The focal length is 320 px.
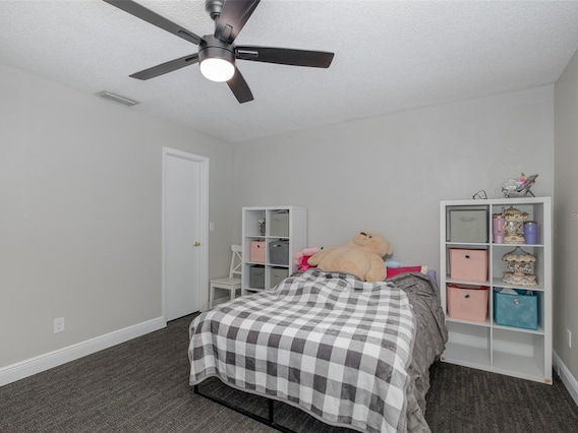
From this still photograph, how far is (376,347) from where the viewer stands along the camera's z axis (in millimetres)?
1602

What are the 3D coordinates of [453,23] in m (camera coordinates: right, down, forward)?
(0.97, -1.14, 1.92)

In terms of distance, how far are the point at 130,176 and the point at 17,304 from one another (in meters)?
1.46

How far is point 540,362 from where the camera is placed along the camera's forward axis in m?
2.67

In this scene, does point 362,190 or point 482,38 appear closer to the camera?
point 482,38

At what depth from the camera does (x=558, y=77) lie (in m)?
2.66

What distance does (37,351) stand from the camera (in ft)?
8.37

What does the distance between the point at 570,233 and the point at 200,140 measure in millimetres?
3790

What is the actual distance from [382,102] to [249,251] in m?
2.28

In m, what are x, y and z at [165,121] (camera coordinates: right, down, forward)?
(-1.42, -1.09, 3.64)

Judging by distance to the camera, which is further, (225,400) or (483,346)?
(483,346)

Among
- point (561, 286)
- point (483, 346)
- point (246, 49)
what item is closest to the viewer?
point (246, 49)

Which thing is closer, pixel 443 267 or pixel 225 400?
pixel 225 400

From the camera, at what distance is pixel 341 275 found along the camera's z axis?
287cm

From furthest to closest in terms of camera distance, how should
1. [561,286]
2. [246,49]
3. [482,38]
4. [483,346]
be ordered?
[483,346], [561,286], [482,38], [246,49]

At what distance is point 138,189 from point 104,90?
3.26ft

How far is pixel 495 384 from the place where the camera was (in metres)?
2.43

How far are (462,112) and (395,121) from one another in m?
0.63

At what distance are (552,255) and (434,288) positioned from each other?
91cm

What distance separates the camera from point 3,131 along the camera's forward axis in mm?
2369

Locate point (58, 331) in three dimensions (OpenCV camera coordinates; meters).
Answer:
(-1.97, 0.99, 2.69)

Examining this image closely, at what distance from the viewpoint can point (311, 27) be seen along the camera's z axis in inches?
76.5

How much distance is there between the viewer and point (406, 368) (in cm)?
157
